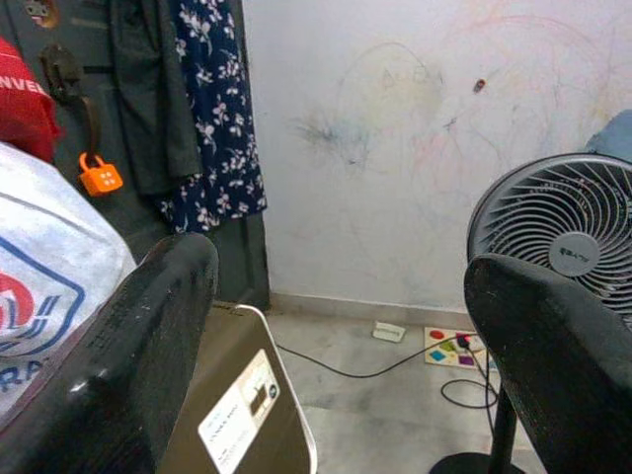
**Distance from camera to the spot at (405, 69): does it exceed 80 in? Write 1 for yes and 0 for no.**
0

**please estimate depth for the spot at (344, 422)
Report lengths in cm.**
107.4 cm

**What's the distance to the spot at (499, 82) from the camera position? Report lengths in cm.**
118.6 cm

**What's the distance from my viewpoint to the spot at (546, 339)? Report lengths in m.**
0.071 m

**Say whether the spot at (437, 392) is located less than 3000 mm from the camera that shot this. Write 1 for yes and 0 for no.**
1

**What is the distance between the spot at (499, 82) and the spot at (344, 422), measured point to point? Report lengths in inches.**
42.1 in

